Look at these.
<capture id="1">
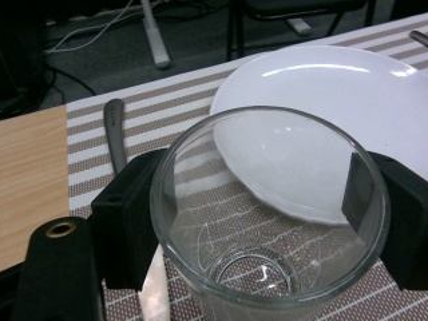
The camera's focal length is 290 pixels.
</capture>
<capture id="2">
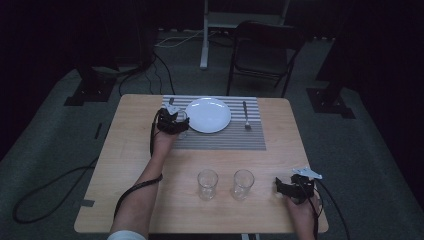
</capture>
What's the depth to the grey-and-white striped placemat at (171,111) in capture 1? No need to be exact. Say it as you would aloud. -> twenty-seven centimetres
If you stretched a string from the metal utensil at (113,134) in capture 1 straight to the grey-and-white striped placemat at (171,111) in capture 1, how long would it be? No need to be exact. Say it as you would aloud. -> six centimetres
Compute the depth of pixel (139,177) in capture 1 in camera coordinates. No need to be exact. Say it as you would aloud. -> eight centimetres
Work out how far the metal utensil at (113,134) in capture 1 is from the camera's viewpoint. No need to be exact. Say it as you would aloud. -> twenty-five centimetres
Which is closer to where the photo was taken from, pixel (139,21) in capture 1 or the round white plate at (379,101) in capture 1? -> the round white plate at (379,101) in capture 1
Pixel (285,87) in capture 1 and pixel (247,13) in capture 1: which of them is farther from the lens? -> pixel (247,13) in capture 1
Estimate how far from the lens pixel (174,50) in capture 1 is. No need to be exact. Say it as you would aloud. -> one hundred forty-four centimetres
